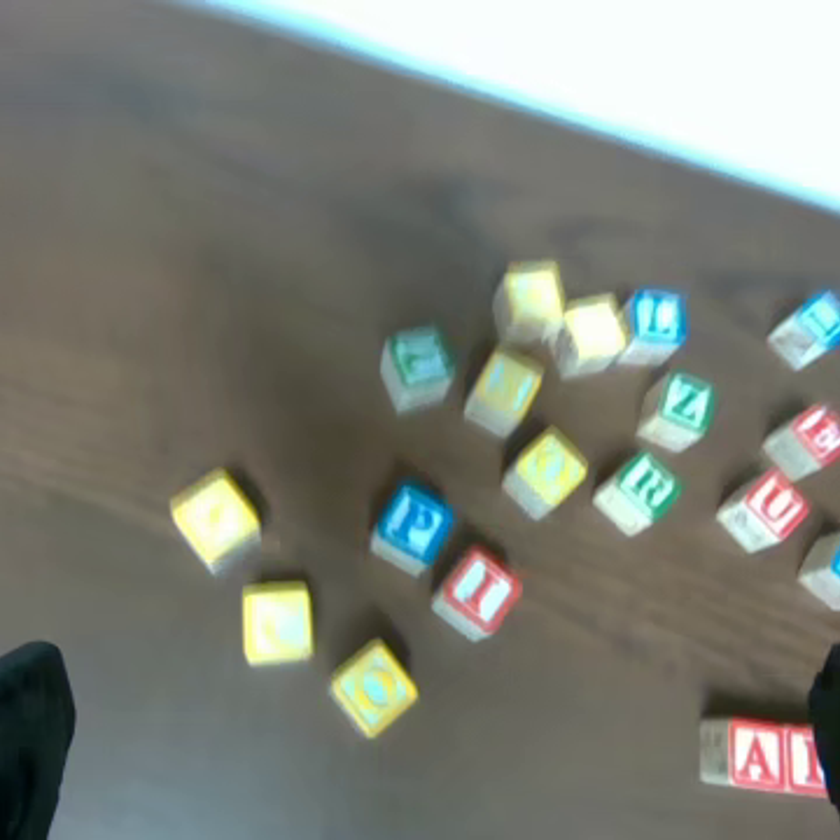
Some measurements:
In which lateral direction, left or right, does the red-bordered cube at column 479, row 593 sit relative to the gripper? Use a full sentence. Relative to the gripper, the red-bordered cube at column 479, row 593 is on the right.
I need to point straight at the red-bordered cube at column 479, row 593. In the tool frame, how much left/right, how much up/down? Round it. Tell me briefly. Move the gripper 1 inch right and 6 inches down.
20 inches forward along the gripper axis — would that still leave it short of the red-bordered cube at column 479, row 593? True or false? False
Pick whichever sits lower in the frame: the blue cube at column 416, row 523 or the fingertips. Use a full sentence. The fingertips are lower in the frame.
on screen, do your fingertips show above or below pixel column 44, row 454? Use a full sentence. In the picture, the fingertips are below pixel column 44, row 454.
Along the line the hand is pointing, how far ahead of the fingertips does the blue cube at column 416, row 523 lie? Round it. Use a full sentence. The along-axis distance from the fingertips to the blue cube at column 416, row 523 works out to 10 inches.
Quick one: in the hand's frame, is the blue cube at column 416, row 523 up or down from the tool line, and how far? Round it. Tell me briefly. Move 5 inches down.
